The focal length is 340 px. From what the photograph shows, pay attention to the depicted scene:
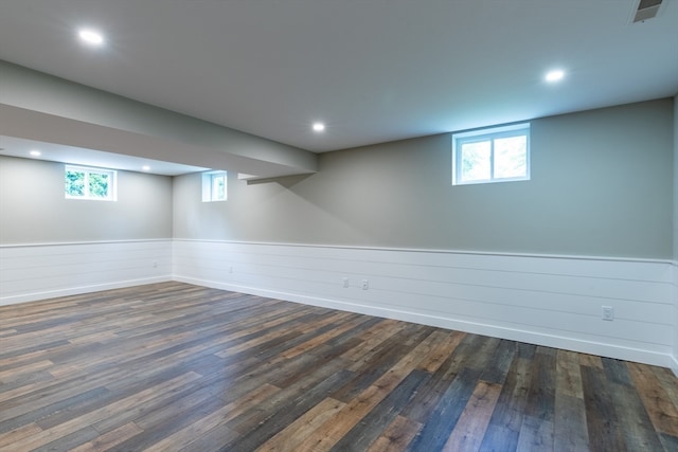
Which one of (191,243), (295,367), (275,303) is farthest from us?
(191,243)

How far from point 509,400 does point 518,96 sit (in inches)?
95.4

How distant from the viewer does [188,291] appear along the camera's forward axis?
603 cm

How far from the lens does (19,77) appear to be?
233 centimetres

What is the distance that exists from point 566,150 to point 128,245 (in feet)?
23.6

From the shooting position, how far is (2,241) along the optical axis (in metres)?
5.02

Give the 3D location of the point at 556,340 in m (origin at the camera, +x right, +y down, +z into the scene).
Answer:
(2.19, 1.15, 3.39)

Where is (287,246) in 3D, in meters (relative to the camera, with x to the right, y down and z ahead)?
(-0.83, 0.32, 5.43)

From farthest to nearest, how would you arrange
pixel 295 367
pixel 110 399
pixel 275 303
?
pixel 275 303 > pixel 295 367 > pixel 110 399

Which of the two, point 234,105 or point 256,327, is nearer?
point 234,105

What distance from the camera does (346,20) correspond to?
1.82m

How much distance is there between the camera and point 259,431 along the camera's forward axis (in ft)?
6.57

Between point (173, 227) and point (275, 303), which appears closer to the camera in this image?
point (275, 303)

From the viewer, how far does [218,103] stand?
9.94ft

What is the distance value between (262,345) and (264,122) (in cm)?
232

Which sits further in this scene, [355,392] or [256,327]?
[256,327]

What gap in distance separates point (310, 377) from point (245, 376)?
532 mm

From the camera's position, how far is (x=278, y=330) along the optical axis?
3.89 meters

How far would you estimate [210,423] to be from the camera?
6.80 ft

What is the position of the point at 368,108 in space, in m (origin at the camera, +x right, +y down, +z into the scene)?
(0.27, -1.10, 3.16)

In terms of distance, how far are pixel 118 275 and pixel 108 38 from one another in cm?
559

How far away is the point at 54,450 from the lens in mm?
1819

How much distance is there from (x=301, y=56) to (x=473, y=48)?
1.09 metres
